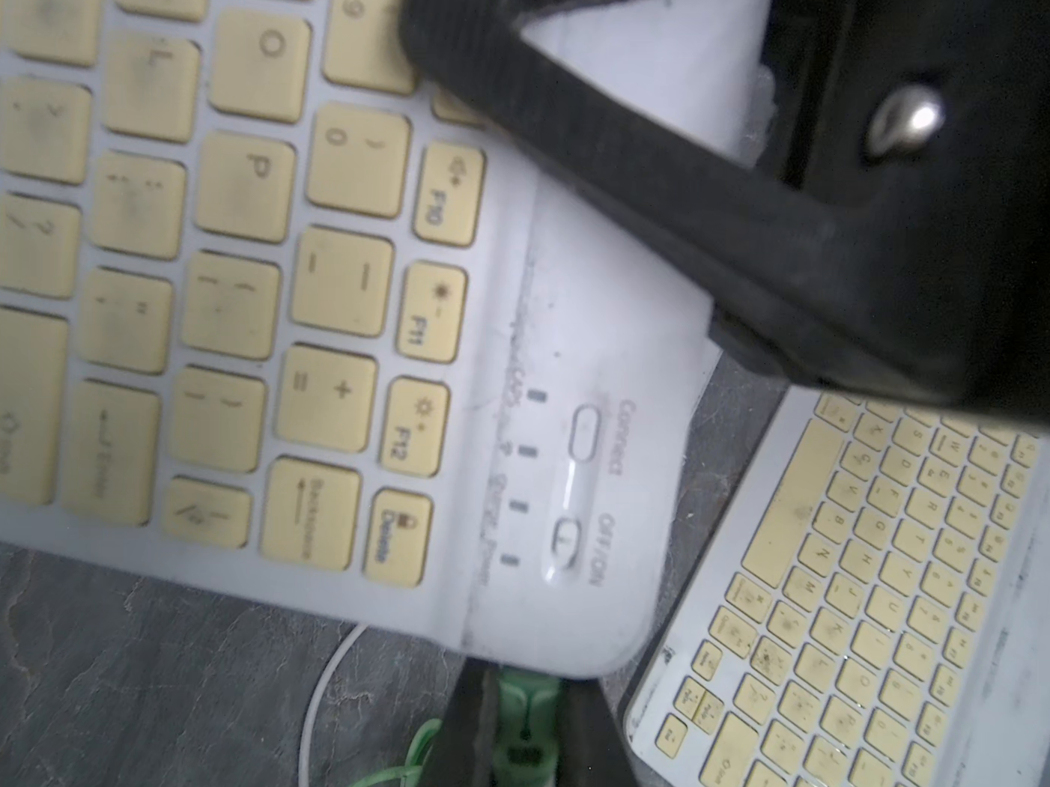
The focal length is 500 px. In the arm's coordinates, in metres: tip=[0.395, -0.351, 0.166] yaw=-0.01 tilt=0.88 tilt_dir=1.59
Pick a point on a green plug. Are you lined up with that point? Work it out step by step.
Green plug: pixel (524, 734)
Spot straight below the gripper: (530, 655)
Error right in the picture: about 0.000 m
Error up in the picture: about -0.009 m
Picture right, in the arm's axes = (cos(yaw), sin(yaw)) = (cos(-0.01), sin(-0.01)) = (1.000, -0.010)
Picture up, in the arm's axes = (-sin(yaw), cos(yaw)) = (0.010, 1.000)
Move = error right * picture right + error up * picture up = 0.000 * (1.000, -0.010) + (-0.009) * (0.010, 1.000) = (0.000, -0.009) m
Target = tip + move = (0.395, -0.351) + (0.000, -0.009) = (0.395, -0.360) m
Length of the move = sqrt(0.000^2 + (-0.009)^2) = 0.009 m
Lined up (within 0.02 m)? 0.009 < 0.02, so yes
